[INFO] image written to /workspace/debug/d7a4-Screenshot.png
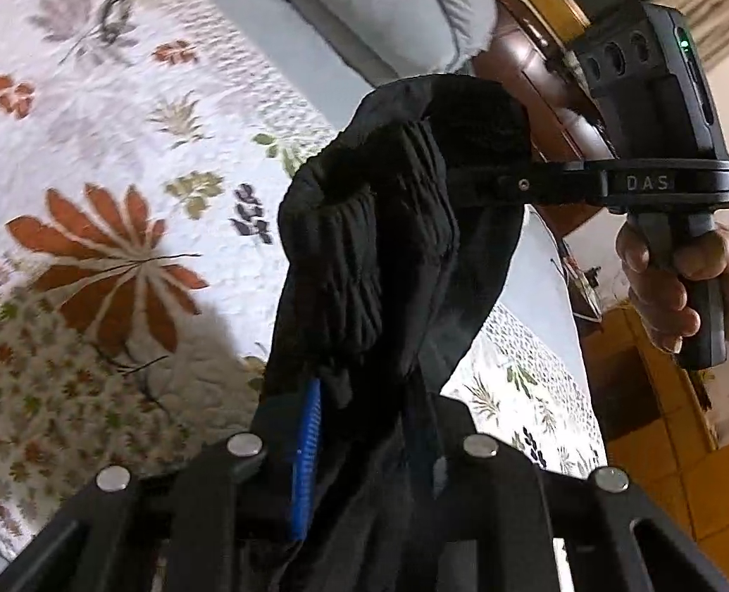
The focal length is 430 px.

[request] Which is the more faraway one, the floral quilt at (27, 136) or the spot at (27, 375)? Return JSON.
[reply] {"result": "floral quilt at (27, 136)"}
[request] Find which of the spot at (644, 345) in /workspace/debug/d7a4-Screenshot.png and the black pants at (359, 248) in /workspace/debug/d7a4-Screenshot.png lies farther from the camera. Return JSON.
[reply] {"result": "spot at (644, 345) in /workspace/debug/d7a4-Screenshot.png"}
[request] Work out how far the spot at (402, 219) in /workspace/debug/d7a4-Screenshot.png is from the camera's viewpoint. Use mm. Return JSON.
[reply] {"result_mm": 113}
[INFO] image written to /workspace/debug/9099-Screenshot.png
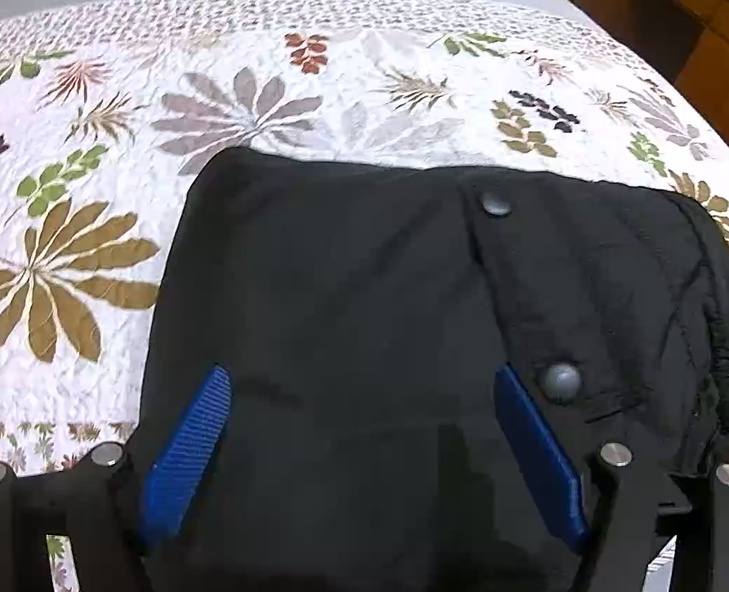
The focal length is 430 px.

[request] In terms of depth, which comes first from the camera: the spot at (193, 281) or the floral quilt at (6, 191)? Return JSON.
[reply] {"result": "spot at (193, 281)"}
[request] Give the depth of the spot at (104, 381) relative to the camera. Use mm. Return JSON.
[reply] {"result_mm": 189}
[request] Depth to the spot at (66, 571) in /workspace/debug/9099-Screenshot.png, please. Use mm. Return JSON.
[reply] {"result_mm": 132}
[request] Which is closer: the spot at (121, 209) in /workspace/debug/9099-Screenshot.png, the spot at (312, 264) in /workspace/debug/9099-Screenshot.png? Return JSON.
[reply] {"result": "spot at (312, 264) in /workspace/debug/9099-Screenshot.png"}
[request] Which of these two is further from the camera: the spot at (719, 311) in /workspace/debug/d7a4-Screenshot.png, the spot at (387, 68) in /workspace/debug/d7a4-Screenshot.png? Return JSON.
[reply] {"result": "spot at (387, 68) in /workspace/debug/d7a4-Screenshot.png"}
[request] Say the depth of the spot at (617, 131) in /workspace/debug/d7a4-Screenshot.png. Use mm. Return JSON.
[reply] {"result_mm": 208}
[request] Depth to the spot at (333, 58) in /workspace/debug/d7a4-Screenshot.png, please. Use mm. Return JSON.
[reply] {"result_mm": 978}
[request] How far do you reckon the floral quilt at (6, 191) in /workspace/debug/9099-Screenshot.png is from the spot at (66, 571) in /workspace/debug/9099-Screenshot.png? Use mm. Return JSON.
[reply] {"result_mm": 285}
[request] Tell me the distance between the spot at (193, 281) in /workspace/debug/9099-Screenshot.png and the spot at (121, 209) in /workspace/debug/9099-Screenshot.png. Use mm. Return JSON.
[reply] {"result_mm": 137}
